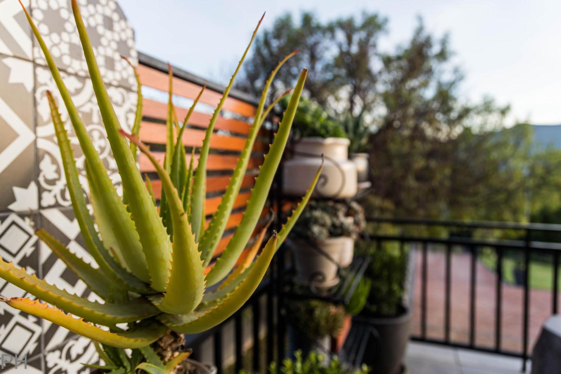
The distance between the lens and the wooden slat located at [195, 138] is 53.5 inches.
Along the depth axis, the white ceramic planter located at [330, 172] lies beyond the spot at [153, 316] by 27.4 inches.
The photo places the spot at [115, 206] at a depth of 28.5 inches.
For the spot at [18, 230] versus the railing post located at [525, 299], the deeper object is the railing post located at [525, 299].
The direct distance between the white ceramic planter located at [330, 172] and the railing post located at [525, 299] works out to 72.7 inches.
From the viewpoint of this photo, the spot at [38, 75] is 34.9 inches away.
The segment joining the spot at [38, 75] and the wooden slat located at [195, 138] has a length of 21.2 inches.
